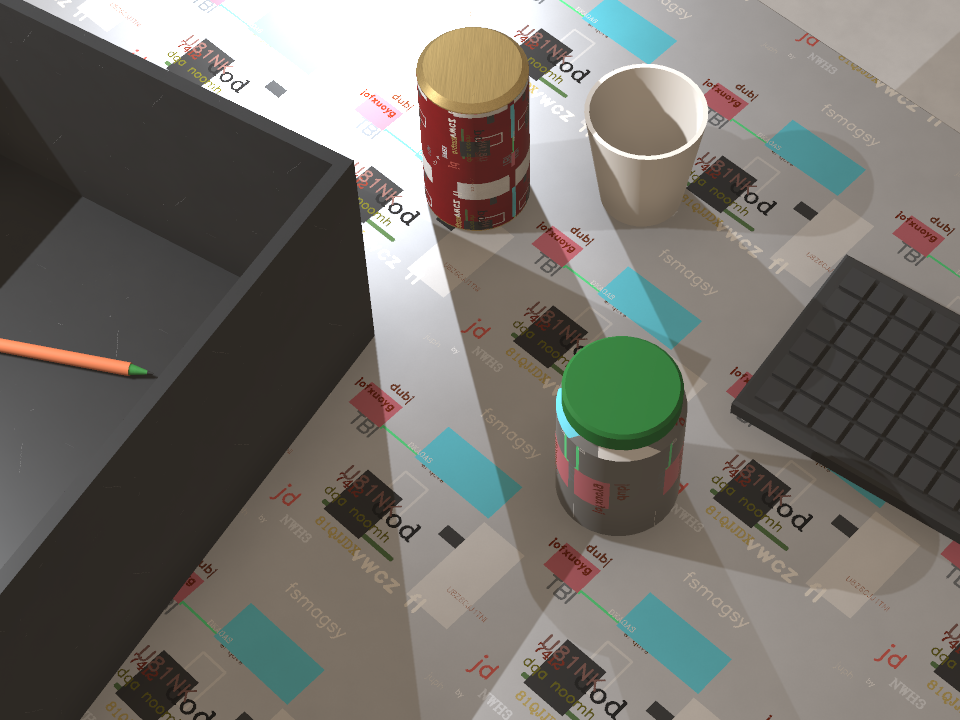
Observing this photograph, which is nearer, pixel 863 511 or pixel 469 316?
pixel 863 511

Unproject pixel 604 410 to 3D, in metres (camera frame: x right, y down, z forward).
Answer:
(0.066, 0.027, 1.139)

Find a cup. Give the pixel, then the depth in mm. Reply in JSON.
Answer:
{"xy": [644, 127], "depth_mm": 1341}

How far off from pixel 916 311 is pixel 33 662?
0.552 meters

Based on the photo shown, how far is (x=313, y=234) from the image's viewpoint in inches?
45.45

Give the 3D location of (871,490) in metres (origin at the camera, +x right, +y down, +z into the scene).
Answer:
(0.223, 0.074, 1.228)

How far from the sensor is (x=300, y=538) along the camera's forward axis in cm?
122.6

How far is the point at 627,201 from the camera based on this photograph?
1.315m

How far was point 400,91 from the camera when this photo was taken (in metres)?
1.404

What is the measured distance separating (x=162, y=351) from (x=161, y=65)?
8.99 inches

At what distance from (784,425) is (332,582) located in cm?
27.4

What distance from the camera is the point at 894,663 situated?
117.5 centimetres

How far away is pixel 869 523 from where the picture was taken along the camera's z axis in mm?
1222

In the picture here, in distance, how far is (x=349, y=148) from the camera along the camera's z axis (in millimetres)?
1379

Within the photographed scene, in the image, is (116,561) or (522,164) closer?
(116,561)

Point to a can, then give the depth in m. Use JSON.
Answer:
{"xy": [474, 127], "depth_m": 1.251}

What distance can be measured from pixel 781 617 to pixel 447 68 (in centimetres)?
36.8

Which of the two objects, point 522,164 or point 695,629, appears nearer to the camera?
point 695,629

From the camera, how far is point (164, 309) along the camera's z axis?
131.1 cm
